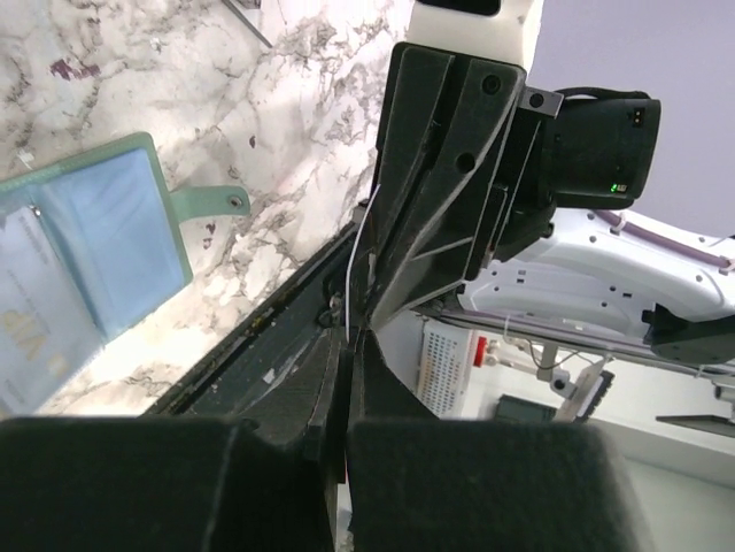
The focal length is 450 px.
the card holder seen at (103, 242) ↔ point (45, 301) distance: 44 millimeters
point (64, 400) ↔ point (222, 136) distance: 198 millimeters
point (315, 516) ↔ point (597, 192) distance: 251 millimeters
point (556, 150) ↔ point (587, 278) distance: 258 millimeters
farther of the card holder seen at (103, 242) and point (587, 278): point (587, 278)
closer to camera (point (64, 400) vs point (315, 516)): point (315, 516)
